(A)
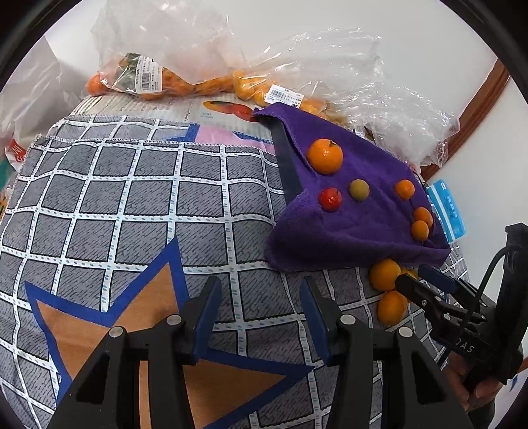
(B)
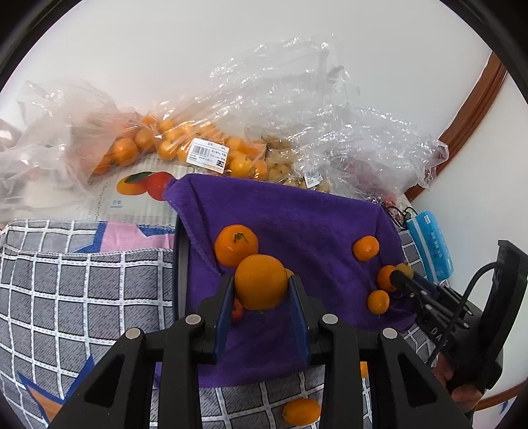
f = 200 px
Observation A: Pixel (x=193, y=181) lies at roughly 161 millimetres from the camera.
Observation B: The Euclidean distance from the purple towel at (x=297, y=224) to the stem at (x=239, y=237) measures 106 millimetres.
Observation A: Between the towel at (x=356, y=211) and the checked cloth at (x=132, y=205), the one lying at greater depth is the towel.
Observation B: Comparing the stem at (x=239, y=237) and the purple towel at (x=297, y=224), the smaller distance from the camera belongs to the stem.
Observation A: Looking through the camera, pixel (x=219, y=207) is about 157 millimetres away.
